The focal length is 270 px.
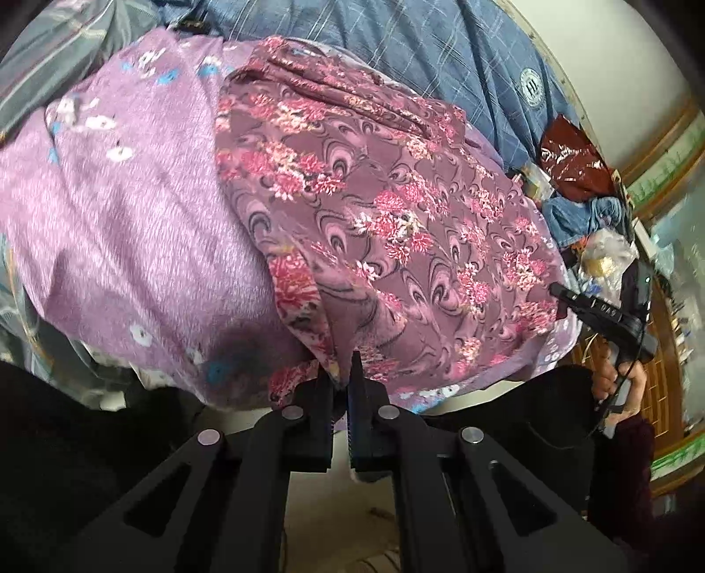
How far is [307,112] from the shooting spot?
21.1 cm

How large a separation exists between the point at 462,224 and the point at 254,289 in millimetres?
247

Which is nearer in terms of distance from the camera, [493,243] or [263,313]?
[263,313]

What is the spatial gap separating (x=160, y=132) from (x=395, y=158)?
21.0 cm

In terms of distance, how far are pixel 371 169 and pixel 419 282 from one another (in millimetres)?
105

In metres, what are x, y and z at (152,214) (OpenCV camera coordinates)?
(-0.113, -0.045, 0.132)

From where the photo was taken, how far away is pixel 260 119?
0.603 feet

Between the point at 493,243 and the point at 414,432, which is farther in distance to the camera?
the point at 493,243

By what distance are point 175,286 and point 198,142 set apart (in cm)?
11.1

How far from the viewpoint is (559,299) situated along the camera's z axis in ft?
0.877

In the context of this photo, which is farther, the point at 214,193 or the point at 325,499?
the point at 325,499

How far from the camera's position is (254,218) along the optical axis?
0.141m

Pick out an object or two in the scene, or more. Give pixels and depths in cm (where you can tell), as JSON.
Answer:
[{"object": "purple flowered blanket", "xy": [115, 211], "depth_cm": 11.7}, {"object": "dark red foil bag", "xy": [573, 162]}]

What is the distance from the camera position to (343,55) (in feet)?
1.262

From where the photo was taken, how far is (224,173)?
15.2 cm

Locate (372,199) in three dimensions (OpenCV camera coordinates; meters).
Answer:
(0.028, -0.071, 0.211)

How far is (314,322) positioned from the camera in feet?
0.387

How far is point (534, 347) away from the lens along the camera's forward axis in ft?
1.330
